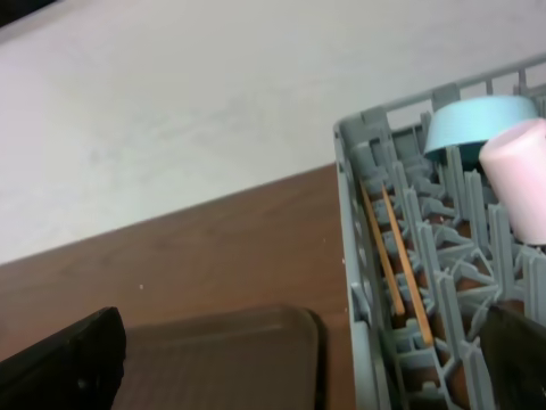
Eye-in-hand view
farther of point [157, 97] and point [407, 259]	point [157, 97]
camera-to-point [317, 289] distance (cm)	38.9
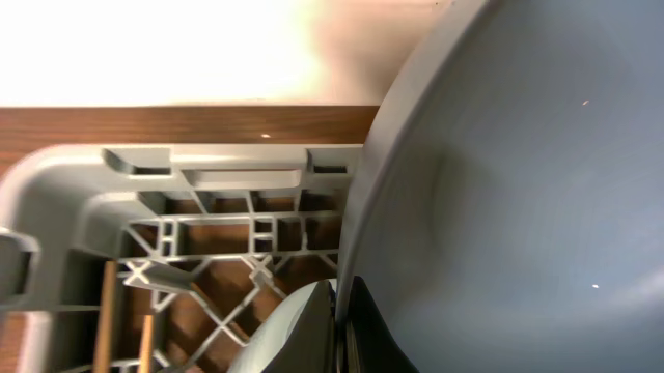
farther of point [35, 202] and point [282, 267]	point [282, 267]
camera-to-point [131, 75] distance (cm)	23.9
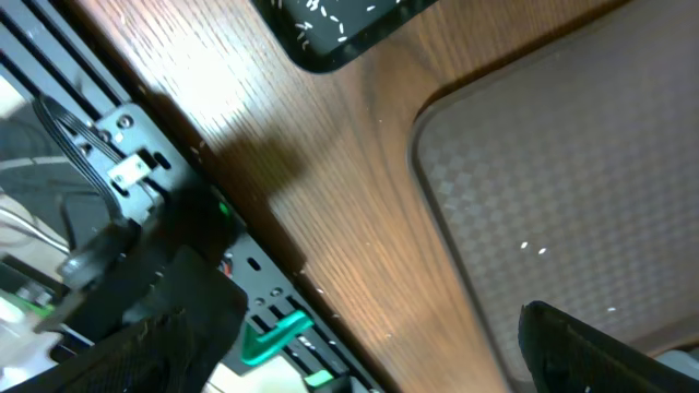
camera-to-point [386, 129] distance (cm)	29.8
